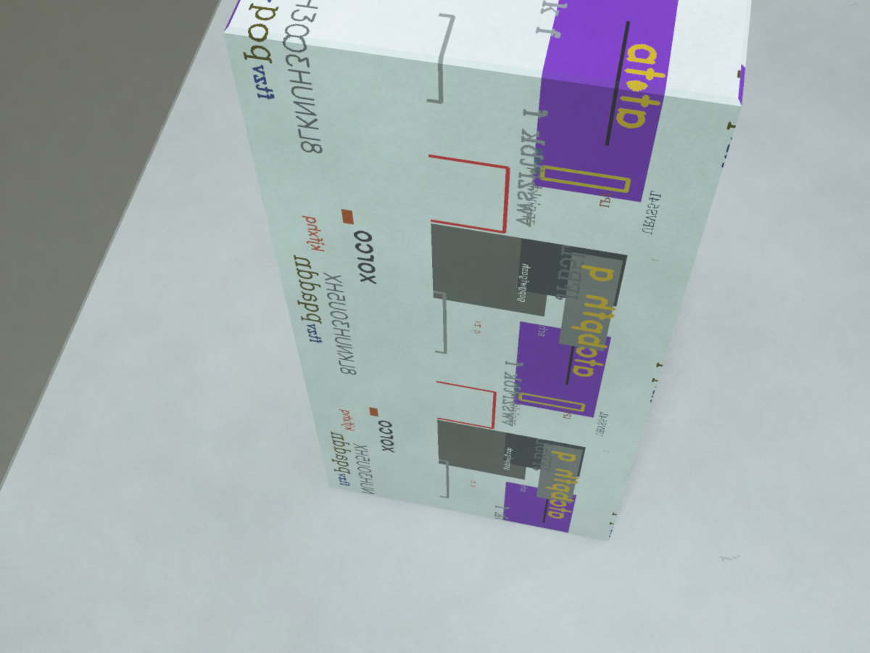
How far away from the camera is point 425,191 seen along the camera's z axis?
20.1cm

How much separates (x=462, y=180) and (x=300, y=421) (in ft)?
0.523

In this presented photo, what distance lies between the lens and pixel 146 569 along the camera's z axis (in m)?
0.313

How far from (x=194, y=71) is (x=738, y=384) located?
233 millimetres

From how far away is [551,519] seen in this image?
311mm

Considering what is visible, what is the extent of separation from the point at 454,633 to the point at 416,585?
1.7cm

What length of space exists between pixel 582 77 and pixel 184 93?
0.904 ft

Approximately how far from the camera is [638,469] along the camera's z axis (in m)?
0.328

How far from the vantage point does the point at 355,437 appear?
0.294 m

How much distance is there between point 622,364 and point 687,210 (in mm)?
54

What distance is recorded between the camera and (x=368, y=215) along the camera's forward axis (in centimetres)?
21.1

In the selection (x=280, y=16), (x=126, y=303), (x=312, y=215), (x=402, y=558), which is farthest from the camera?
(x=126, y=303)

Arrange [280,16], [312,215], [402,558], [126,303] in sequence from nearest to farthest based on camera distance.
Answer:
1. [280,16]
2. [312,215]
3. [402,558]
4. [126,303]

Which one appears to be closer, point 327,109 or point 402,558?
point 327,109

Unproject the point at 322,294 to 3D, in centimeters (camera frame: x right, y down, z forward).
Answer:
(-2.4, -0.7, 23.8)

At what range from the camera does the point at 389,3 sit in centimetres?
18.0

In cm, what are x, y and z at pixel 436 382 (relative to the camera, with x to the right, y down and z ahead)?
(0.0, 1.3, 26.0)

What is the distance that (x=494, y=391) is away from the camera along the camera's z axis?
257 millimetres

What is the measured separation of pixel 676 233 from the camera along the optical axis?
0.196 meters

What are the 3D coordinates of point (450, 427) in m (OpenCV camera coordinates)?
(0.004, 0.026, 0.277)

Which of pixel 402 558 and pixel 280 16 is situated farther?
pixel 402 558

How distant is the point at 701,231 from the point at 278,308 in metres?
0.194
